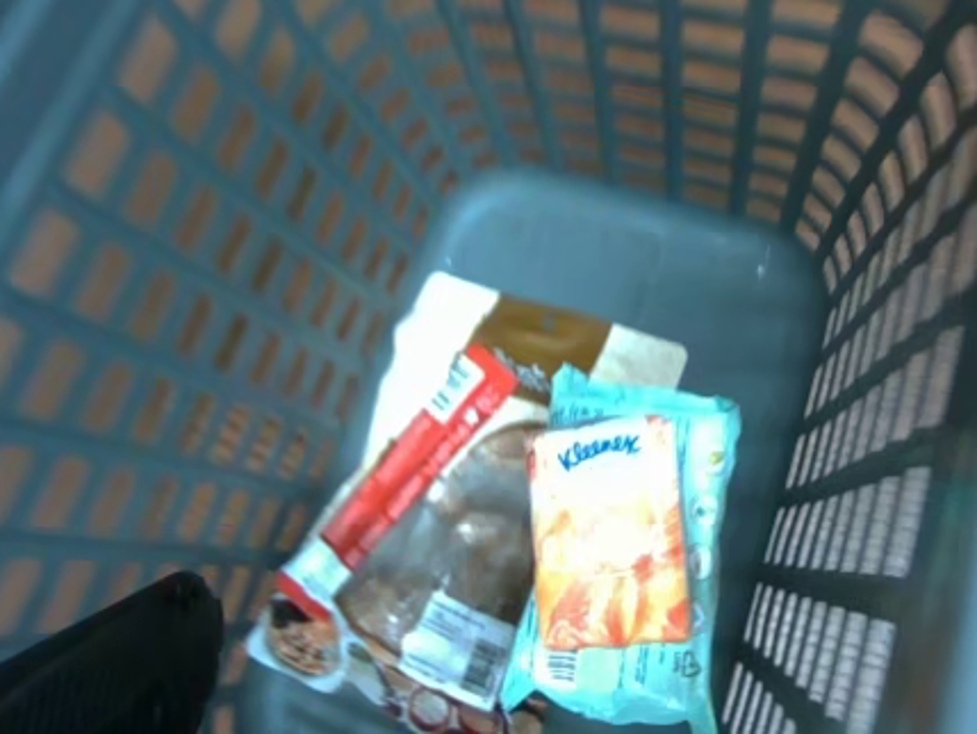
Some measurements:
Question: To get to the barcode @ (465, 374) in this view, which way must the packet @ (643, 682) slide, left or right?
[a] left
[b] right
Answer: [a] left

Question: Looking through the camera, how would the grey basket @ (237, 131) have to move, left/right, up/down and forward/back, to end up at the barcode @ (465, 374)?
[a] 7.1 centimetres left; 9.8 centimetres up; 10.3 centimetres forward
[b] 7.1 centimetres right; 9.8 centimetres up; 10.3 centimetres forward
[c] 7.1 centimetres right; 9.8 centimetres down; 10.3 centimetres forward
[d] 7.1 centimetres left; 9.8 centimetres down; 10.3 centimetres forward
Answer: [c] 7.1 centimetres right; 9.8 centimetres down; 10.3 centimetres forward

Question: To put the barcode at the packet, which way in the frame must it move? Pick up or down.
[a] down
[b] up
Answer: [a] down

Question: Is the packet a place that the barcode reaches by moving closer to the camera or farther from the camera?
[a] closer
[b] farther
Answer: [a] closer

